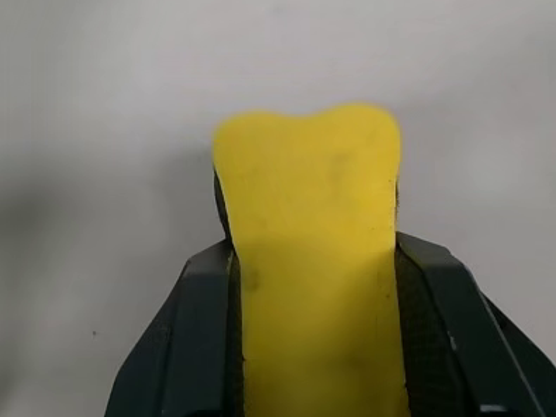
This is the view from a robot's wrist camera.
Distance of the spot at 269,76 from the lens? (in inches)

5.6 inches

Tell me the distance from the viewpoint to the yellow eraser located at 314,248. (in inches)

3.6 inches

Which is closest to the camera between the spot at 234,73 and the spot at 354,416?

The spot at 354,416

Give the depth of the spot at 496,138 relative to the camera. (in inches)

5.2 inches

